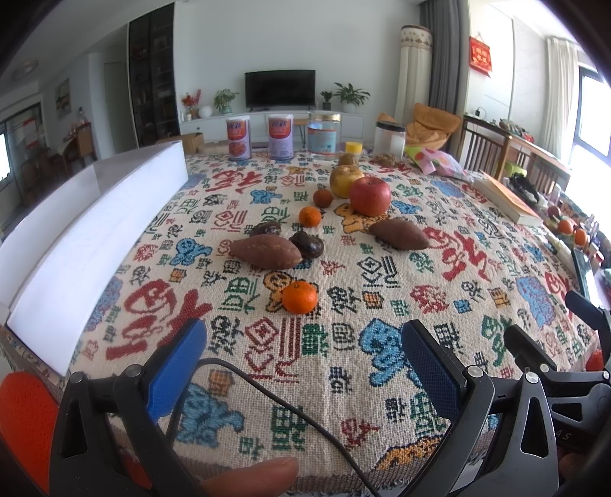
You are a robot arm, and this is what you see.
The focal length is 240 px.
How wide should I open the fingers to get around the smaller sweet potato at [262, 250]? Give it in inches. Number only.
1.5
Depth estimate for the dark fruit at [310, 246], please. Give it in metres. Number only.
0.270
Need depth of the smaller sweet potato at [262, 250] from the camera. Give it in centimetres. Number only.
25.3
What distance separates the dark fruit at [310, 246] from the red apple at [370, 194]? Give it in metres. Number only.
0.141
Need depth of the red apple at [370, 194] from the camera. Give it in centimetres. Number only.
33.8
